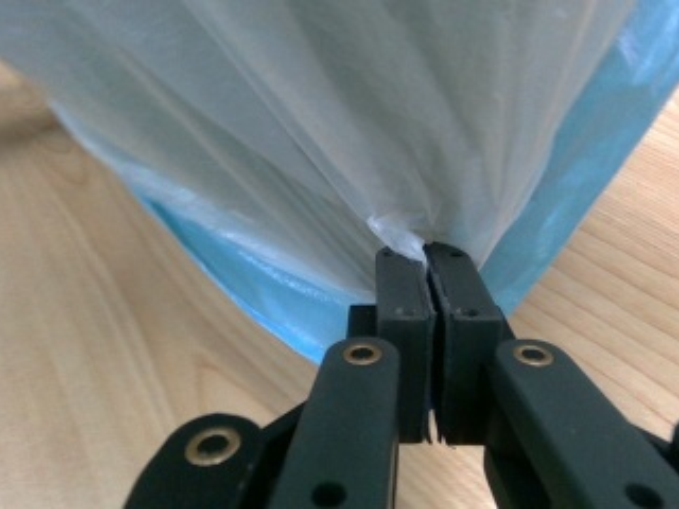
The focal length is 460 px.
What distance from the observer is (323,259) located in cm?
12.6

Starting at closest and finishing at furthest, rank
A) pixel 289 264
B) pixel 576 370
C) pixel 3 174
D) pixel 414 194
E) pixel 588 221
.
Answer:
pixel 576 370
pixel 414 194
pixel 289 264
pixel 588 221
pixel 3 174

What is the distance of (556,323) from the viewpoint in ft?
0.454

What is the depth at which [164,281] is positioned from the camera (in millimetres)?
183

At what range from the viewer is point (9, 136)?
0.969ft

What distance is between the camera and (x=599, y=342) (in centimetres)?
13.1

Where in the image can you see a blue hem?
(576, 179)

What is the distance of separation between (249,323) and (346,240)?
6.0 cm

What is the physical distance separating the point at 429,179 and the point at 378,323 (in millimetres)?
40

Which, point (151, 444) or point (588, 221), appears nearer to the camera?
point (151, 444)

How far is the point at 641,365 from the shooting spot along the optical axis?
0.124m

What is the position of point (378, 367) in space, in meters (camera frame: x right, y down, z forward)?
(0.006, 0.016, 0.067)

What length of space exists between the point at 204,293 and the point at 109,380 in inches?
1.61

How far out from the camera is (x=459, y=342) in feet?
0.241

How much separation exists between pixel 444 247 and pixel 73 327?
5.54 inches

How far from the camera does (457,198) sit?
0.106m

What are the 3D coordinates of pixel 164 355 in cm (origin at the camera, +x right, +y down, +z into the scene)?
(-5.8, 3.3, 15.8)

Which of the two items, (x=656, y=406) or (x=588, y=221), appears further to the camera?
(x=588, y=221)
